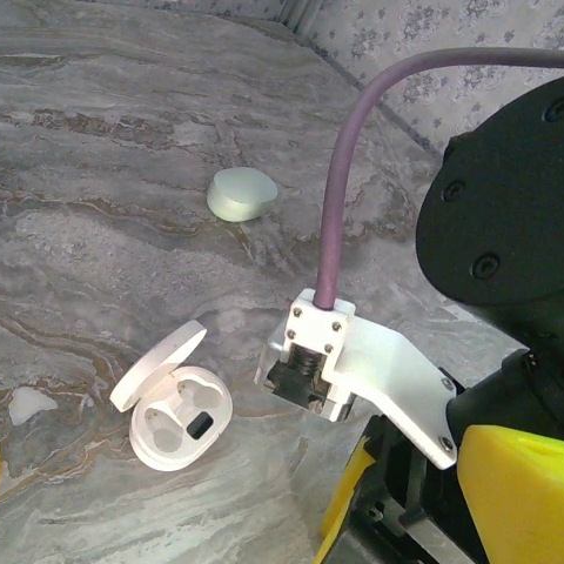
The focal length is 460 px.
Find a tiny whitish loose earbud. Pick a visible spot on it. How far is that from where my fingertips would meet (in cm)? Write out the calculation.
Where the fingertips would meet: at (226, 456), depth ≈ 9.3 cm
Tiny whitish loose earbud: at (241, 195), depth ≈ 35.4 cm
Forward = object depth - fingertip depth = 35.4 - 9.3 = 26.1 cm
Right of the fingertips ≈ 1.5 cm
Down from the fingertips ≈ -10.2 cm
Total distance = √(forward² + right² + down²) = √(26.1² + 1.5² + (-10.2)²) = 28.1 cm
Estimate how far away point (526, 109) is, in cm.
10.7
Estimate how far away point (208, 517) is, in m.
0.22
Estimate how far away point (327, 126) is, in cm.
54.7
